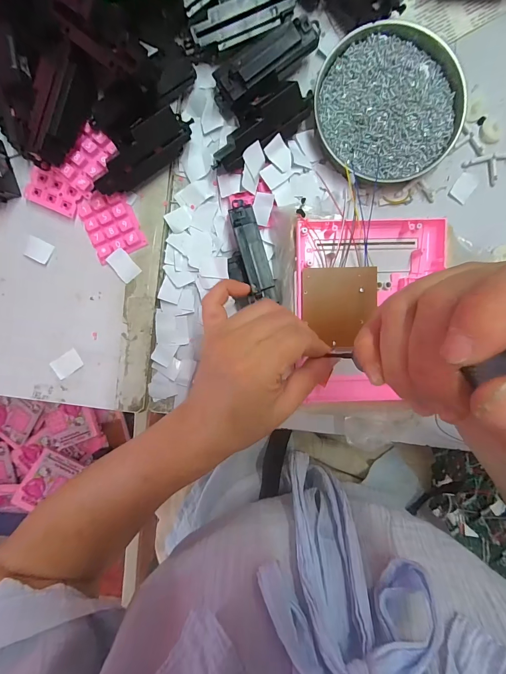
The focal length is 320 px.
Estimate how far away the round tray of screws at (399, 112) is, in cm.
30.0
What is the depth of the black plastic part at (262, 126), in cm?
28.8
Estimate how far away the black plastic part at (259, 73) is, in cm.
27.9
